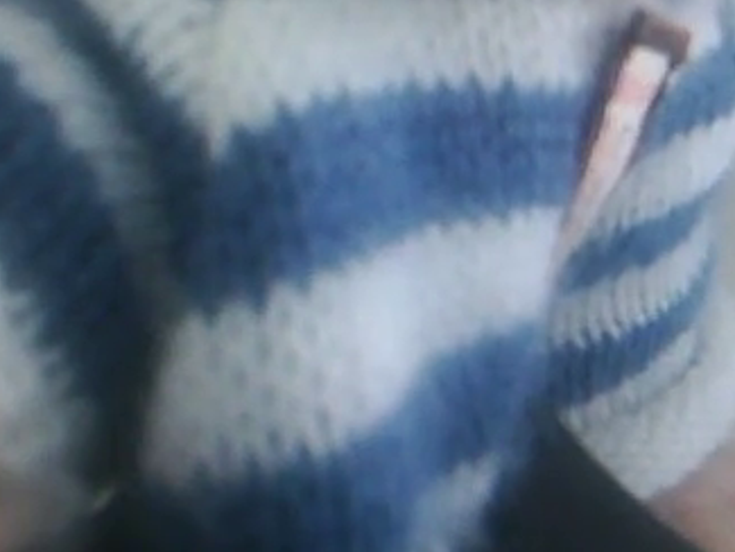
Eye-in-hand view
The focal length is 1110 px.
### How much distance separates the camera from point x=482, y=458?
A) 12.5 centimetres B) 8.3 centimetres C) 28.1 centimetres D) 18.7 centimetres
B) 8.3 centimetres

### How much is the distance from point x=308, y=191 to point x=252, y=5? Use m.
0.013 metres

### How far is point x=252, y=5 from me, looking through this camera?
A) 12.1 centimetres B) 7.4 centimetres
B) 7.4 centimetres

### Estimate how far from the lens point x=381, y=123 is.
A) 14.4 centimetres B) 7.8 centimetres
B) 7.8 centimetres

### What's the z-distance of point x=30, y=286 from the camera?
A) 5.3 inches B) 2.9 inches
B) 2.9 inches

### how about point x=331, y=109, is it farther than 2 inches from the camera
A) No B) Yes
B) Yes

